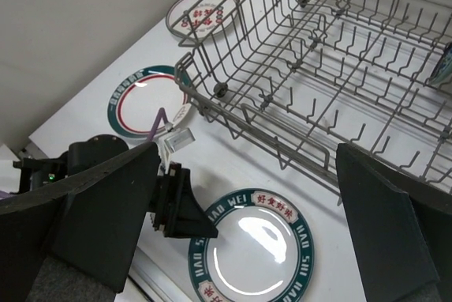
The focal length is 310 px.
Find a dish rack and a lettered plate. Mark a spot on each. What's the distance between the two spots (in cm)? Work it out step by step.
Dish rack: pixel (325, 57), depth ≈ 68.1 cm
Lettered plate: pixel (260, 258), depth ≈ 49.0 cm
Gap across the image ≈ 37.9 cm
Depth gap = 68.1 - 49.0 = 19.1 cm
Distance = sqrt(gap across the image^2 + depth gap^2) = sqrt(37.9^2 + 19.1^2) = 42.4 cm
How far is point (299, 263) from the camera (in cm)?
47.4
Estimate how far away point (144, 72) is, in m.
0.74
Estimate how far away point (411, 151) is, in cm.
54.4
